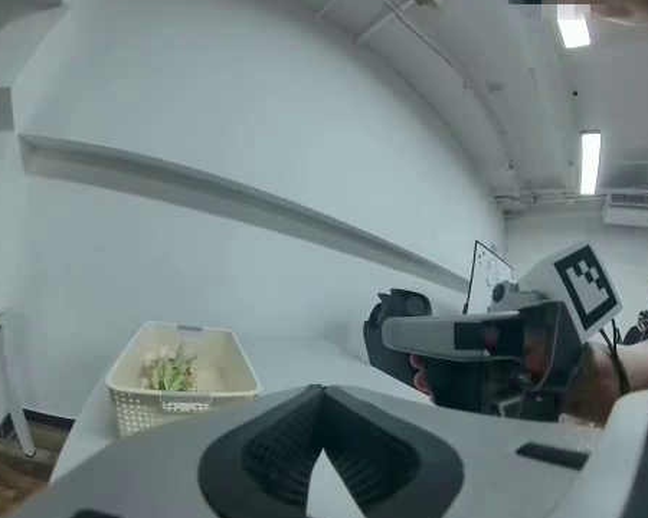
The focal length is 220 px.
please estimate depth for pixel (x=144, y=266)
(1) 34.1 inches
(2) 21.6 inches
1

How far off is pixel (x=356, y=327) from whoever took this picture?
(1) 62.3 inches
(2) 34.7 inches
1

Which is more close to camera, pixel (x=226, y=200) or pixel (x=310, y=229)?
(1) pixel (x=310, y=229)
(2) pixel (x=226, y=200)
2

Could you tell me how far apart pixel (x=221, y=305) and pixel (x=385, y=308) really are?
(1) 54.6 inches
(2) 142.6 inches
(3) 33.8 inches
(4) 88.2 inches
3

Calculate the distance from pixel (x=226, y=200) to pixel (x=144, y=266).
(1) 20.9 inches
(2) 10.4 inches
1

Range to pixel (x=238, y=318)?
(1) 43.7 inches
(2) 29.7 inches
1

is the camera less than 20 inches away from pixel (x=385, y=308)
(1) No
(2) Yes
1

